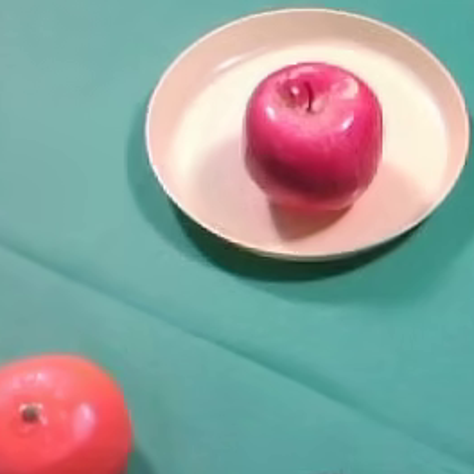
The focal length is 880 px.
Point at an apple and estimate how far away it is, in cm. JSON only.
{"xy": [313, 135], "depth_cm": 44.0}
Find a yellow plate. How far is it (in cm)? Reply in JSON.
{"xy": [205, 79], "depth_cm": 53.7}
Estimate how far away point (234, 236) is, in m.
0.475
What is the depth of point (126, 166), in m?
0.512
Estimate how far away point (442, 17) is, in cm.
58.3
